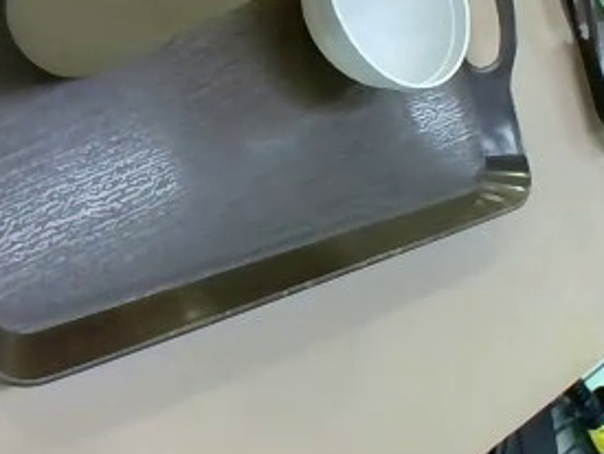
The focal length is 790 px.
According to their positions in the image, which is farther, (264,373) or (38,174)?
(264,373)

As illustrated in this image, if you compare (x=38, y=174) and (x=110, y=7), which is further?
(x=38, y=174)

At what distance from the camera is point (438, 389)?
0.49 m

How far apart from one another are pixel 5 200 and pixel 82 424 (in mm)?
103

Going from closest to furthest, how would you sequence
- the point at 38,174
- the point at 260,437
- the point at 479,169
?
1. the point at 38,174
2. the point at 260,437
3. the point at 479,169

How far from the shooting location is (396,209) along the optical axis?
47.7 cm

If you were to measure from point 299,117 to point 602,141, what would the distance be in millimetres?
334

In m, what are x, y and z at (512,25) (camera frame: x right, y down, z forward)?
(0.147, -0.144, 0.536)

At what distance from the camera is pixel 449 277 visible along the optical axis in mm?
504

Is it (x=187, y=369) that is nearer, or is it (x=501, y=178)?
(x=187, y=369)

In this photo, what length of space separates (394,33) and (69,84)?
0.666ft

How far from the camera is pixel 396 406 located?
46.3 cm

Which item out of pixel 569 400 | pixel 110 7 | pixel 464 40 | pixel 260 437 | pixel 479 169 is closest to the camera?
pixel 110 7

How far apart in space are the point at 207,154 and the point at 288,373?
4.82 inches

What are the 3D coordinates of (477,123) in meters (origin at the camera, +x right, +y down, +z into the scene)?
(0.120, -0.072, 0.534)

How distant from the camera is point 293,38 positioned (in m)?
0.44

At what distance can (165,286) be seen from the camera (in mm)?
376

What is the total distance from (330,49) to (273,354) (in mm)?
164

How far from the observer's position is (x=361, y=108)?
0.47 m

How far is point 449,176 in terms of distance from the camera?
511 mm

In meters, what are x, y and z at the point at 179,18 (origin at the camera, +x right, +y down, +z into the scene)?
(-0.044, -0.072, 0.268)

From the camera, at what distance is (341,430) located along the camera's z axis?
0.43 m

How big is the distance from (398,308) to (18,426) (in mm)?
239
